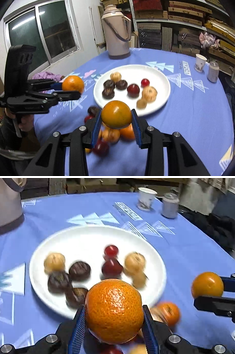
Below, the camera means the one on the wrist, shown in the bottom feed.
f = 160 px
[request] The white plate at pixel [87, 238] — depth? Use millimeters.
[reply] around 370 millimeters
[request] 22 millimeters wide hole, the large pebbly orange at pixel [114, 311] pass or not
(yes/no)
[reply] no
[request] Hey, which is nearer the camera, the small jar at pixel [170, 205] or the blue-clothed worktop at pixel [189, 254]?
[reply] the blue-clothed worktop
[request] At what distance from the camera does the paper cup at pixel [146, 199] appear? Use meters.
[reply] around 0.561 meters
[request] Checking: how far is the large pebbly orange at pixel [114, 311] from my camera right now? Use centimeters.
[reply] around 9.2 centimeters
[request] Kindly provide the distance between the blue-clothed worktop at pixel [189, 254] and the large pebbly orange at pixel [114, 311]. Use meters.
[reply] around 0.382 meters
